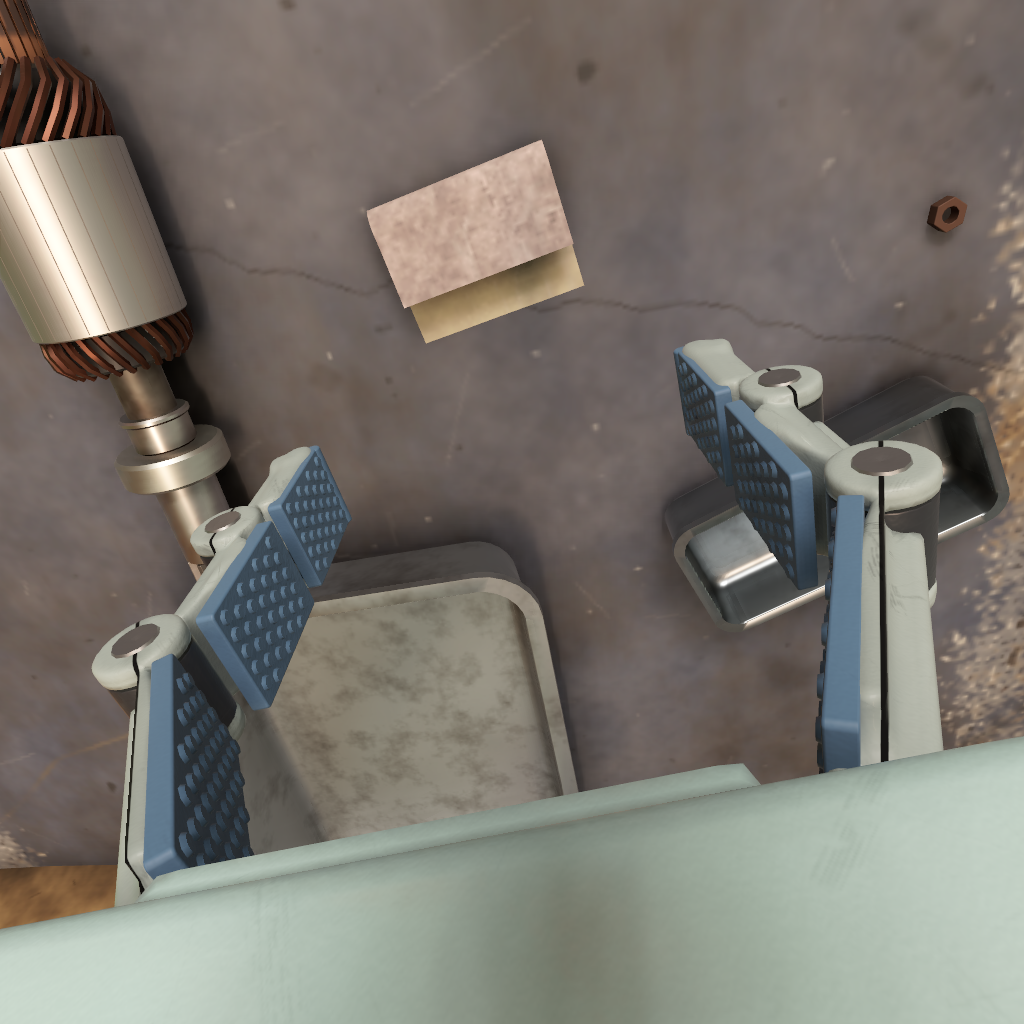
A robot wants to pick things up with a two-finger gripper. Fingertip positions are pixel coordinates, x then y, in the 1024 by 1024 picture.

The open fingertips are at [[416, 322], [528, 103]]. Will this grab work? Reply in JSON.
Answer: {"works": false, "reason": "slips"}

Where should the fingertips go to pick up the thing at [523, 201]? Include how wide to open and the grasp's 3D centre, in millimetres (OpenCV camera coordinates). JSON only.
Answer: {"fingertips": [[441, 143], [497, 299]], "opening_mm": 59, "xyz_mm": [-16, -111, 259]}

